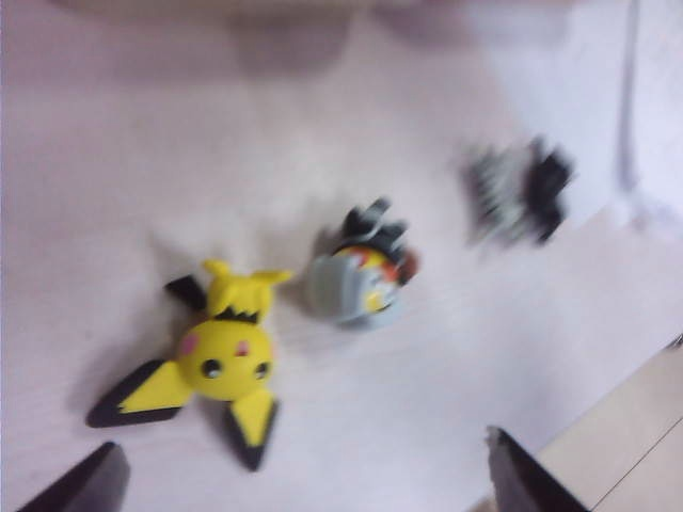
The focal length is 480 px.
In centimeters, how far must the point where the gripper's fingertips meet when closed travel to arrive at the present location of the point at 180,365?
8.4

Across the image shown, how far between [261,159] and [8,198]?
9.3cm

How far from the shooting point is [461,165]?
0.270 metres

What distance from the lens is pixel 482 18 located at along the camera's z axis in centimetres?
30.0

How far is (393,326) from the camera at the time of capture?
9.04 inches

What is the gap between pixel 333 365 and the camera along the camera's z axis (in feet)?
0.693

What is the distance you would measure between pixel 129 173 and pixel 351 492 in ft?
0.514

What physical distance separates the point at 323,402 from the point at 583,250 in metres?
0.203

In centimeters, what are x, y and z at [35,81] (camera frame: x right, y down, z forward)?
(-11.2, -6.3, 17.3)

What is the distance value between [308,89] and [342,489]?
17.9 cm

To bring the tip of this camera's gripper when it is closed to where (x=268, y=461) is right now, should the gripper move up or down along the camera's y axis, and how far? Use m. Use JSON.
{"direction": "down", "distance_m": 0.042}

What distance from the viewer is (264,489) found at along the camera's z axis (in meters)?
0.188

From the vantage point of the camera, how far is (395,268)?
0.671 feet

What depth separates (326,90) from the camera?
0.234 metres

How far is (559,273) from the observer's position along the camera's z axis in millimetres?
296

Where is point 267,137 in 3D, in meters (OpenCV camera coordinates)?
(-0.037, -0.053, 0.214)

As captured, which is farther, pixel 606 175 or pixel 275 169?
pixel 606 175

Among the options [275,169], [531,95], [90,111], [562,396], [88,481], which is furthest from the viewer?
[531,95]

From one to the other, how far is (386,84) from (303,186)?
0.079 m

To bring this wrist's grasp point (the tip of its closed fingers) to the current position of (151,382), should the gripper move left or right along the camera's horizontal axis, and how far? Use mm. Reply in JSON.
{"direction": "left", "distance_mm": 57}

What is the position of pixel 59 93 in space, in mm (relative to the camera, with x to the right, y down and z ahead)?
(-106, -60, 176)

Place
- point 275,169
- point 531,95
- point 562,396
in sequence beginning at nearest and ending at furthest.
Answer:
point 275,169
point 562,396
point 531,95

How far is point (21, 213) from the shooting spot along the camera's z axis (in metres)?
0.164

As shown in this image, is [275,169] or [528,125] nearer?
[275,169]

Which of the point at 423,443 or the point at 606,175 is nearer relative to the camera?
the point at 423,443

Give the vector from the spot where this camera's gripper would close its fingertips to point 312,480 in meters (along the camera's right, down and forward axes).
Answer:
(-0.006, 0.053, 0.103)

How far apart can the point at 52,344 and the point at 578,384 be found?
10.64 inches
